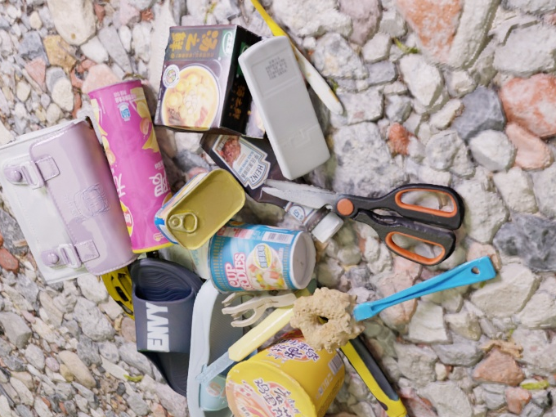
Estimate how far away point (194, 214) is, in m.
0.887
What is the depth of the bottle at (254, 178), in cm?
88.6
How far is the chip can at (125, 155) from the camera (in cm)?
96.1
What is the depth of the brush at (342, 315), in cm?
87.1
